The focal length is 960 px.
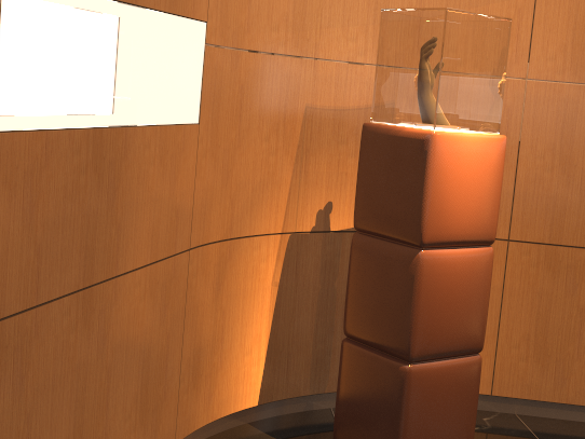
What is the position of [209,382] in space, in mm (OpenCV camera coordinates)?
(-366, 720, 4264)

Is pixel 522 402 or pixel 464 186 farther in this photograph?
pixel 522 402

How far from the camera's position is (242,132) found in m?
4.20

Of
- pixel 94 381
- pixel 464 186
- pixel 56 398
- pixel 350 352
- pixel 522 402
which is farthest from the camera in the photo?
pixel 522 402

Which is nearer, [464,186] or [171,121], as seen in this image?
[171,121]

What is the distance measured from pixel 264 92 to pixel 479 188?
41.0 inches

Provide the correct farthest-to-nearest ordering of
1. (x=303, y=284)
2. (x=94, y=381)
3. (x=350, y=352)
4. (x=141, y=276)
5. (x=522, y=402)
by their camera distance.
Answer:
(x=522, y=402) > (x=303, y=284) > (x=350, y=352) > (x=141, y=276) > (x=94, y=381)

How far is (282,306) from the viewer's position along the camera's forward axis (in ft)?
15.1

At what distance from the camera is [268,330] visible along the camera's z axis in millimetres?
4570

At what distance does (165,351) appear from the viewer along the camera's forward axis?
379cm

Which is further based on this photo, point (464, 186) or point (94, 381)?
point (464, 186)

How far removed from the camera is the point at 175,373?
393 centimetres

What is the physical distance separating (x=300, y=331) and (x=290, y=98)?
115cm

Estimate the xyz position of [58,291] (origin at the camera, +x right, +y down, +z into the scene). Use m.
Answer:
(-0.71, 0.22, 2.90)

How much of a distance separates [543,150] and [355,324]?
1.43m

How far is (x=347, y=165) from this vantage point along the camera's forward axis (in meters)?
4.71

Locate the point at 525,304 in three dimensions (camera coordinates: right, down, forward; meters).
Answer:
(1.21, 0.44, 5.00)

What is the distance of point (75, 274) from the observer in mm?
2985

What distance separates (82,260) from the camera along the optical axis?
302 cm

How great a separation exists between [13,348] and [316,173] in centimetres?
220

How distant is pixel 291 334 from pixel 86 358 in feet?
5.54

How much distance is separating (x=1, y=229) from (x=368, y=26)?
8.43ft

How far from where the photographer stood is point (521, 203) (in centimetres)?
493
